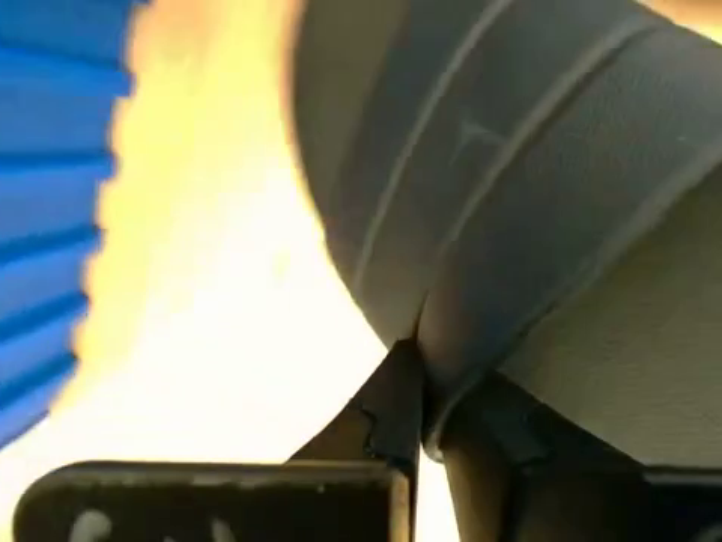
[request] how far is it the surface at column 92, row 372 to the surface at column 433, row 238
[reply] 195 millimetres.
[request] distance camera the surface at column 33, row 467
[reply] 254 millimetres.
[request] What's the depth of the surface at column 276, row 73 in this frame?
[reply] 167 millimetres.
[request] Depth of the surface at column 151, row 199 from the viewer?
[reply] 190 millimetres.
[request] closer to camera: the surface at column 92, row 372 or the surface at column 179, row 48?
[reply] The surface at column 179, row 48.
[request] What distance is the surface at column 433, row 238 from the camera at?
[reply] 100 millimetres.
